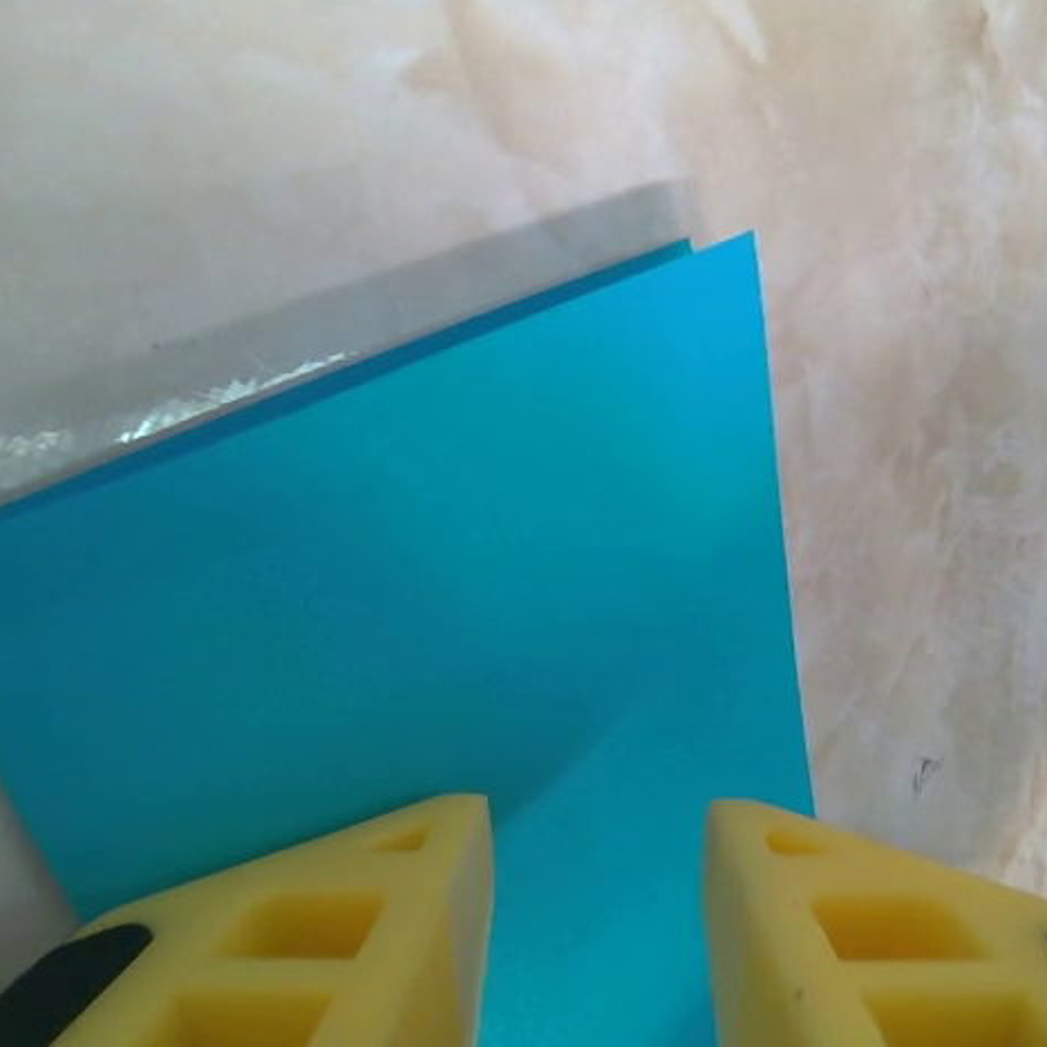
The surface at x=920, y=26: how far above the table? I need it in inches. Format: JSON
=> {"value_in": 0.0}
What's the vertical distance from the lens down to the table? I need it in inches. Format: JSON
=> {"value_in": 3.0}
